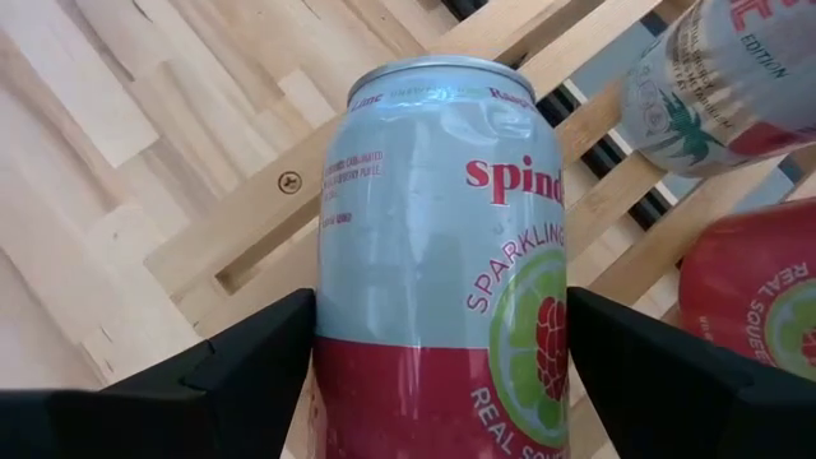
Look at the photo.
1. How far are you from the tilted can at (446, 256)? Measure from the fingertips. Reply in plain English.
29 millimeters.
